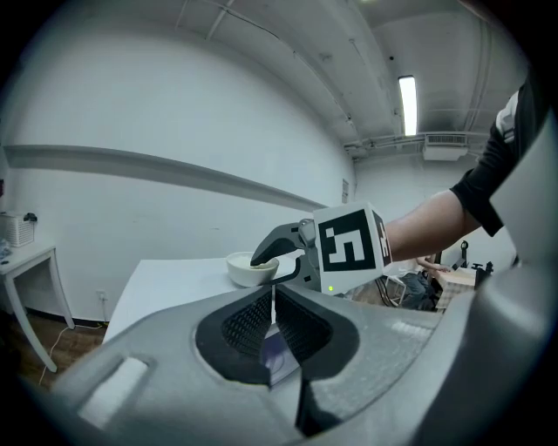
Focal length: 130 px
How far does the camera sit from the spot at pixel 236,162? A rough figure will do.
1.1 meters.

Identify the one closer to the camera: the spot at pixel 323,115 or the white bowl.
The white bowl.

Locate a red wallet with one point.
I can't see the red wallet here.

